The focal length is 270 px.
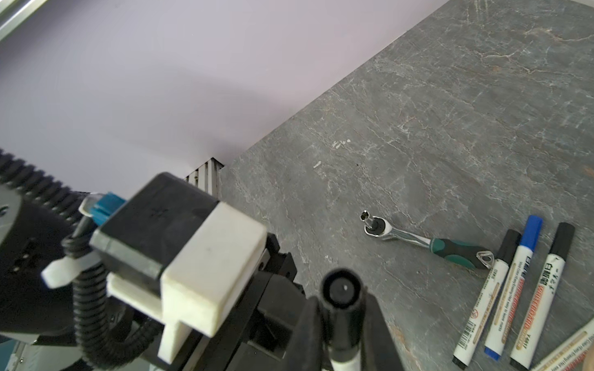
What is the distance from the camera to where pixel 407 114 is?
1.402ft

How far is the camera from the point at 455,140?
359mm

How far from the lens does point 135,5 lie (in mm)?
462

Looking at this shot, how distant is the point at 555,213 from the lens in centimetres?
25.8

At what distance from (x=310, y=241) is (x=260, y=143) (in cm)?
27.7

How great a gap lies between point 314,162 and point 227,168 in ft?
0.79

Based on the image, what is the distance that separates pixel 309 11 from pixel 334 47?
86 millimetres

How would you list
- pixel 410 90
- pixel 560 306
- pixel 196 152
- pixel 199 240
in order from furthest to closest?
pixel 196 152
pixel 410 90
pixel 560 306
pixel 199 240

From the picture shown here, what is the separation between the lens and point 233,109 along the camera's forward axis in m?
0.61

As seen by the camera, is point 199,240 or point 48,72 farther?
point 48,72

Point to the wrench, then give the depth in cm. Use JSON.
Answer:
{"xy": [430, 244], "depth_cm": 30.9}

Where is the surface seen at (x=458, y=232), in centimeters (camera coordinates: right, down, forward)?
(19.4, 5.2, 30.9)

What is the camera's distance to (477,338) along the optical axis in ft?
0.83

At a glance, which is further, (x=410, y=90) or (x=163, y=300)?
(x=410, y=90)

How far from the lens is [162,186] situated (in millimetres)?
108

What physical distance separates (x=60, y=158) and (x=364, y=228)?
61.9cm

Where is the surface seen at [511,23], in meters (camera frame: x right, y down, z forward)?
(0.356, -0.252, 0.385)

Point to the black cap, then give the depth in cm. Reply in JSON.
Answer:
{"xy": [344, 318], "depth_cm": 7.8}

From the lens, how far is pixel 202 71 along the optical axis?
1.794 feet
